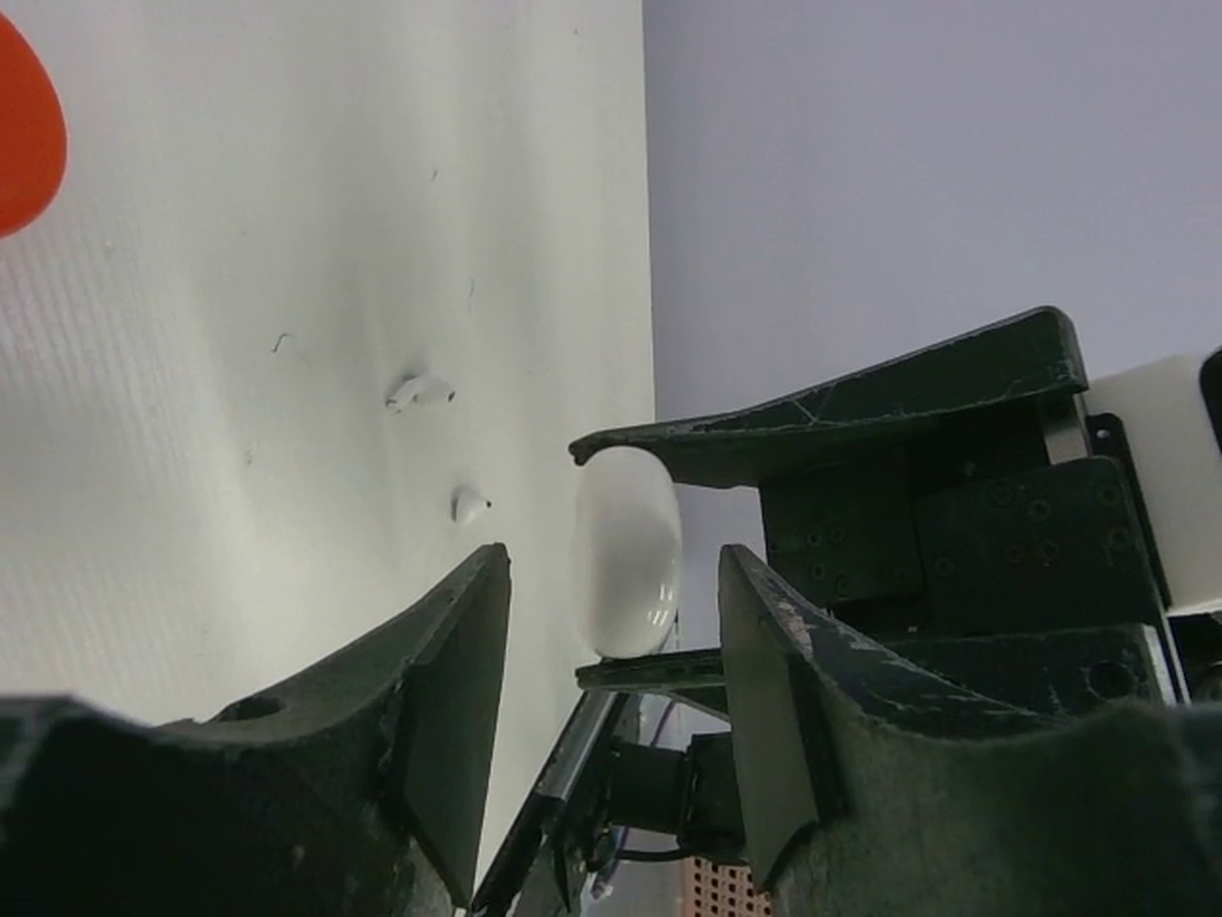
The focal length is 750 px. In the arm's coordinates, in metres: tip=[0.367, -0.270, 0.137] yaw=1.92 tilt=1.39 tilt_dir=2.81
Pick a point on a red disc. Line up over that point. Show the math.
Red disc: pixel (31, 119)
Spot straight below the gripper: (123, 535)
Error right in the image: about -0.036 m
Error up in the image: about 0.085 m
Image right, in the arm's axes = (cos(yaw), sin(yaw)) = (cos(1.92), sin(1.92)) = (-0.342, 0.940)
Image up, in the arm's axes = (-sin(yaw), cos(yaw)) = (-0.940, -0.342)
Move = error right * image right + error up * image up = -0.036 * (-0.342, 0.940) + 0.085 * (-0.940, -0.342) = (-0.068, -0.063) m
New position = tip + move = (0.367, -0.270) + (-0.068, -0.063) = (0.299, -0.333) m
Length of the move = sqrt((-0.068)^2 + (-0.063)^2) = 0.093 m
Lined up already (within 0.02 m)? 0.093 >= 0.02, so no
